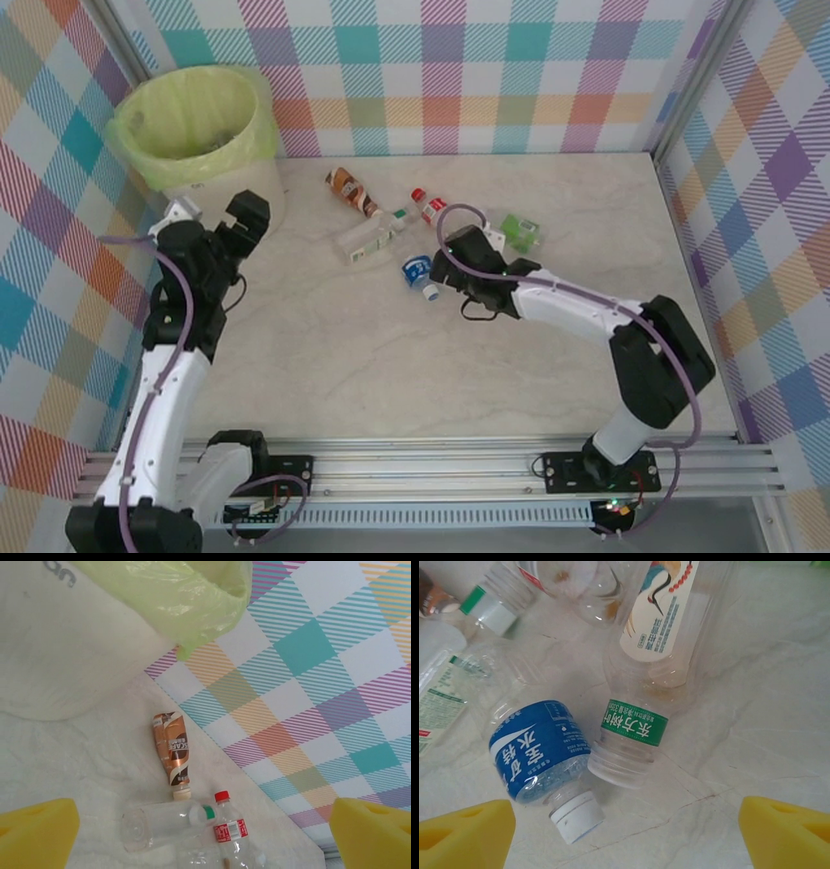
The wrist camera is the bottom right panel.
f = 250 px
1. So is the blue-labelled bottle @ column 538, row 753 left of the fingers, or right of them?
That's left.
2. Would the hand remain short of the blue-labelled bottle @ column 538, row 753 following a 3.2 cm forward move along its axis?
yes
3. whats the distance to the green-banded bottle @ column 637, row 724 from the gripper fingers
The fingertips are 6 cm from the green-banded bottle @ column 637, row 724.
